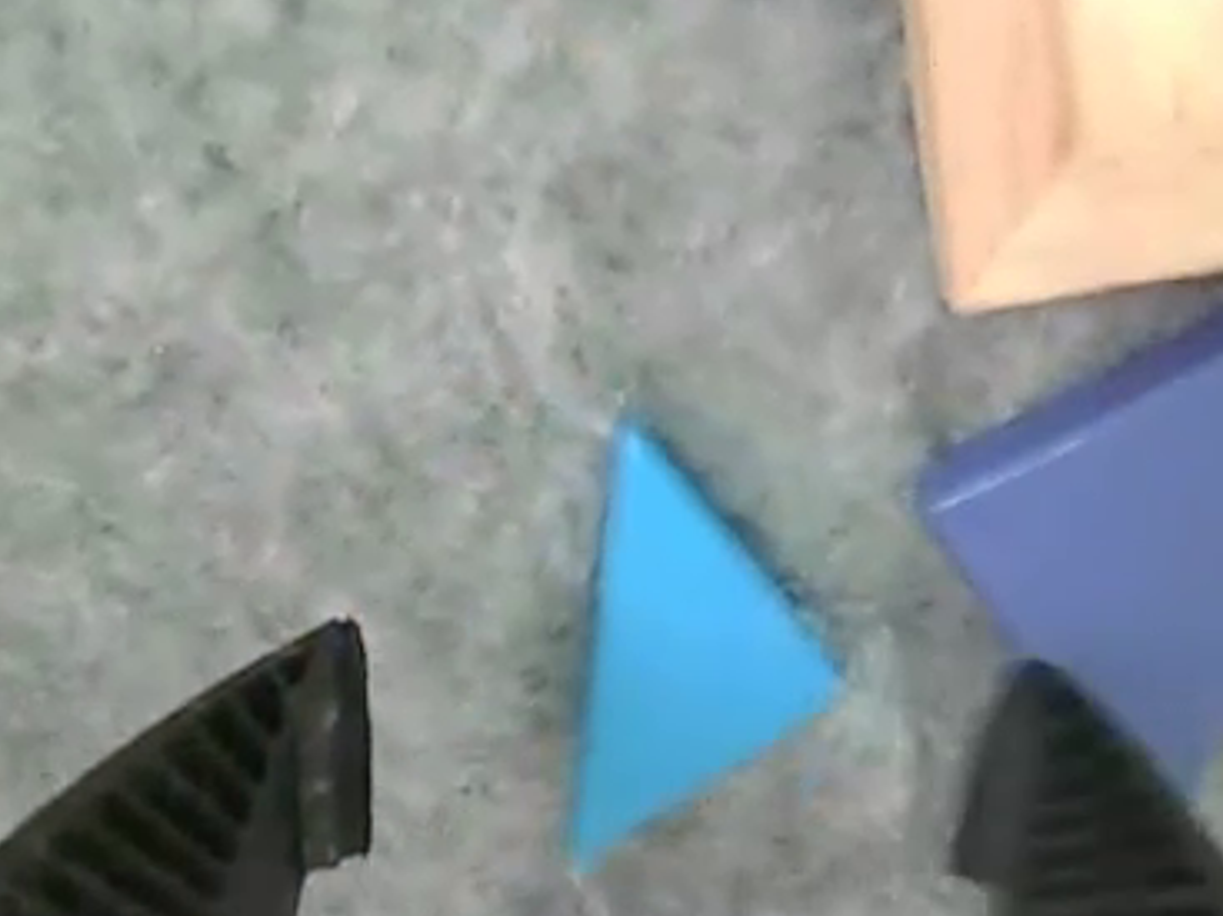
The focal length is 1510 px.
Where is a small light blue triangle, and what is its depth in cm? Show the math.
Position in the image: (688, 644)
Edge pixels: (592, 644), (837, 673)
Apparent span = √((837 − 592)² + (673 − 644)²) = 247 px
Physical span ≈ 2.4 cm
Depth = focal length × physical span ÷ apparent span = 1510 × 2.4 ÷ 247 = 14.7 cm
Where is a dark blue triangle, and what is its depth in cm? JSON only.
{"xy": [1188, 494], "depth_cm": 13.9}
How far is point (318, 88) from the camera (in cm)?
13.4
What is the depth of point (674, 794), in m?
0.157
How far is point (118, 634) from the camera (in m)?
0.163
